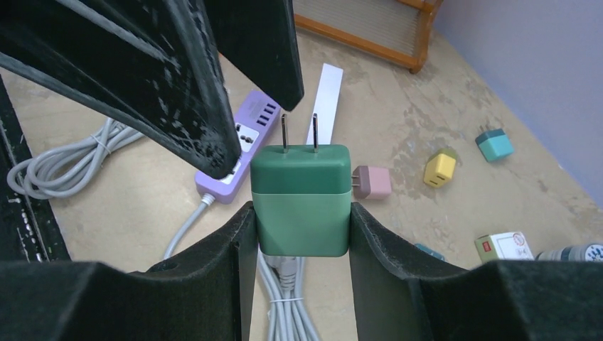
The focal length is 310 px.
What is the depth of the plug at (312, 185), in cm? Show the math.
Actual size ≈ 4.0 cm
Edge pixels: (251, 185), (350, 185)
Size in pixels = 350 - 251 = 99 px
Depth = focal length × actual size / size in pixels = 310 × 4.0 / 99 = 12.5 cm
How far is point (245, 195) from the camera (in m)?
0.395
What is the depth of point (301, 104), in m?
0.474
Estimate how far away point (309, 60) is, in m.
0.514
